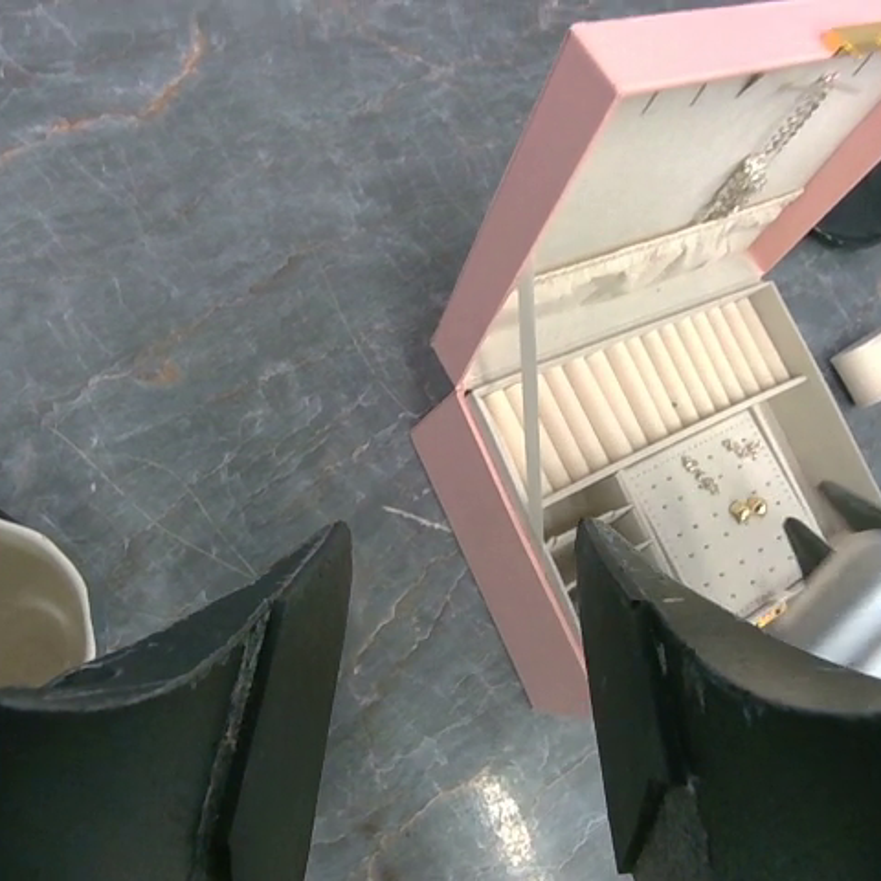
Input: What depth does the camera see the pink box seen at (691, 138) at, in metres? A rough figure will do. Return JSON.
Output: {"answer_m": 0.29}
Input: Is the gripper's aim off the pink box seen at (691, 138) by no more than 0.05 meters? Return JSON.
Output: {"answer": false}
